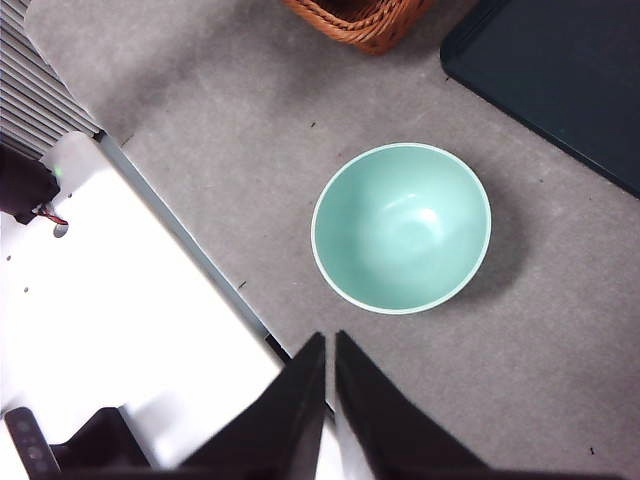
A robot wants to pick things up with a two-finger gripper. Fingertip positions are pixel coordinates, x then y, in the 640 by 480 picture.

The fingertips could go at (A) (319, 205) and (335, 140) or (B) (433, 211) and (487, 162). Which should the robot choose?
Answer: B

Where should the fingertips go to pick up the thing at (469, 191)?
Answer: [[427, 210], [430, 137]]

